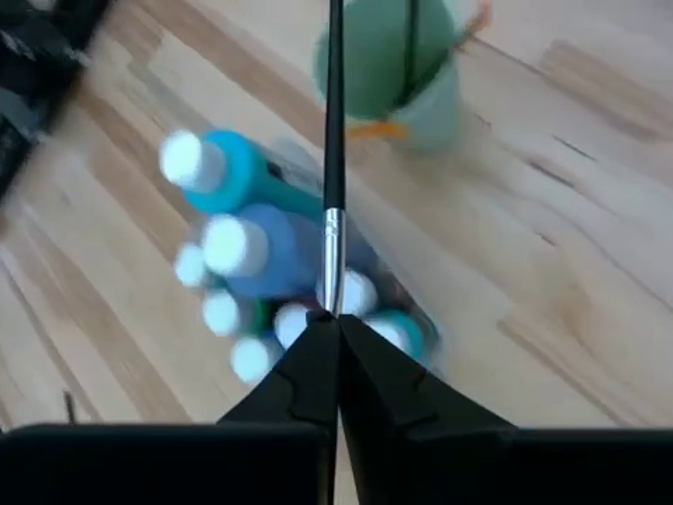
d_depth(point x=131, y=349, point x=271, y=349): 6.7 in
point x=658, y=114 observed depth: 11.7 in
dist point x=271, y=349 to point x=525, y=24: 11.2 in
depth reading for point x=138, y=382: 17.2 in
